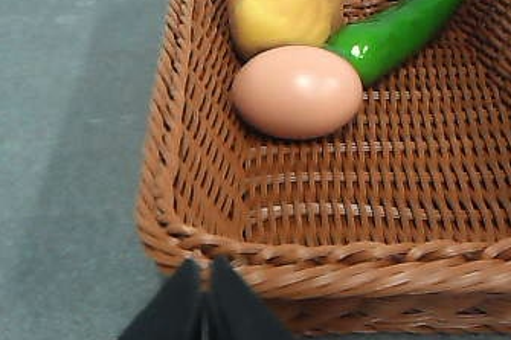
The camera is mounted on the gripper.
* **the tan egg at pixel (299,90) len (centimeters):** 6.0
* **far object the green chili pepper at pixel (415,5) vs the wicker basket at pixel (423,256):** green chili pepper
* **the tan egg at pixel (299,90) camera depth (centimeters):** 30.6
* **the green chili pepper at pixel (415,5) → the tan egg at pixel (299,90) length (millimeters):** 108
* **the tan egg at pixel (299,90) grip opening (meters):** 0.043
